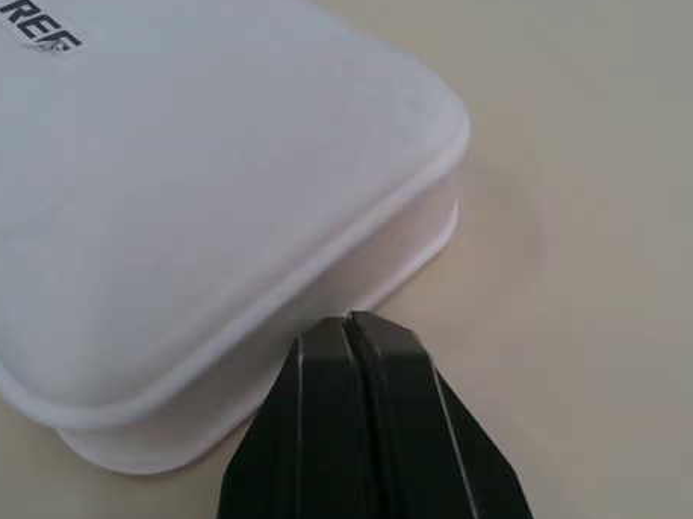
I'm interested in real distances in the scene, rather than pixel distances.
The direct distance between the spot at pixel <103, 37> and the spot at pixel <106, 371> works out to 7.8 cm.
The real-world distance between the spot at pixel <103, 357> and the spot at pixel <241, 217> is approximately 2.8 cm.
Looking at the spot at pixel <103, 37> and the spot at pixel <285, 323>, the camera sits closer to the spot at pixel <285, 323>.
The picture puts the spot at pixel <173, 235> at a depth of 8.7 cm.
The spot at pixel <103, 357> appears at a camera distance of 7.6 cm.
